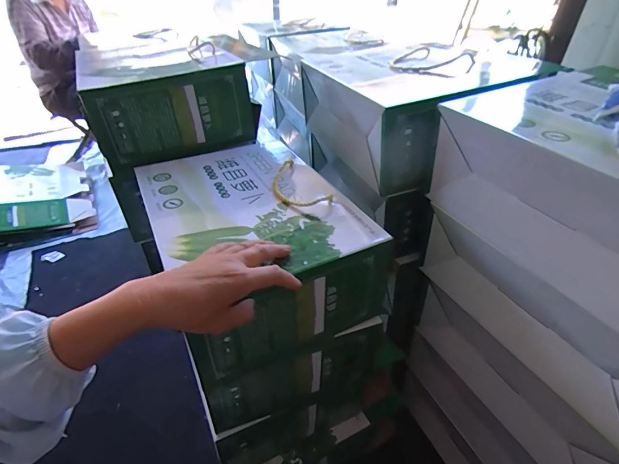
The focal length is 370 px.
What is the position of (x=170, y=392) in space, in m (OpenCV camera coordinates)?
(-0.332, 0.382, 0.880)

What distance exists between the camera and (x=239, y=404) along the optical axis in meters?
0.52

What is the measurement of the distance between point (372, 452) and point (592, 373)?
49.5 centimetres

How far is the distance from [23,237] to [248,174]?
1205mm

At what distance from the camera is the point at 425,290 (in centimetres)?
65.3

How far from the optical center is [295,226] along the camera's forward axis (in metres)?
0.47

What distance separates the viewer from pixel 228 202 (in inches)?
20.80

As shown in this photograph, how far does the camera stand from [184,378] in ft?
2.97

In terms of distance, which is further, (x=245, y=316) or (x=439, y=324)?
(x=439, y=324)

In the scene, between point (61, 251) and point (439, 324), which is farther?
point (61, 251)

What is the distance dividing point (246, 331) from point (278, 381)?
146 mm

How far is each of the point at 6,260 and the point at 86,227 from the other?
27.5 cm

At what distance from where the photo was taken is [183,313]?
0.32 metres

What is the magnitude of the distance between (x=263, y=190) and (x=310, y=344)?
0.761 ft

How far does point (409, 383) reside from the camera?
0.81 metres

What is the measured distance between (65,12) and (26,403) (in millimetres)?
1776

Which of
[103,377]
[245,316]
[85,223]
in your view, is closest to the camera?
[245,316]

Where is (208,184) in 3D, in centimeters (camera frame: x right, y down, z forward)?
(-15.5, -7.4, 56.9)

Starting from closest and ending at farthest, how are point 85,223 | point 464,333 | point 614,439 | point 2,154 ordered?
point 614,439 → point 464,333 → point 85,223 → point 2,154

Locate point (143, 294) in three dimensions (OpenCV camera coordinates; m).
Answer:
(-0.139, 0.052, 0.310)

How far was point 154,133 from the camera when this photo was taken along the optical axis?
60.7 cm

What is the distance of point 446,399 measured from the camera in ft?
2.24

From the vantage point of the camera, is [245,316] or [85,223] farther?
[85,223]
